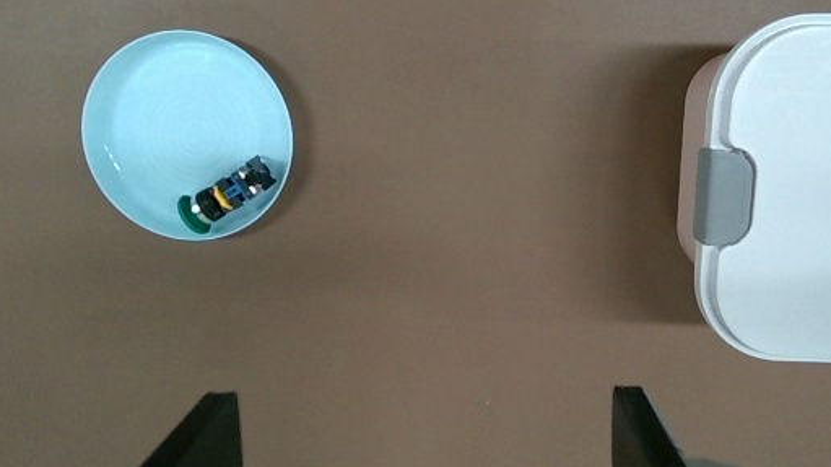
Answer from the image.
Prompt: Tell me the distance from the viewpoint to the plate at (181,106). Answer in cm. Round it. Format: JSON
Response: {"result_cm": 56}

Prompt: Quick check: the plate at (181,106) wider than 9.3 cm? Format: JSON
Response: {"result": true}

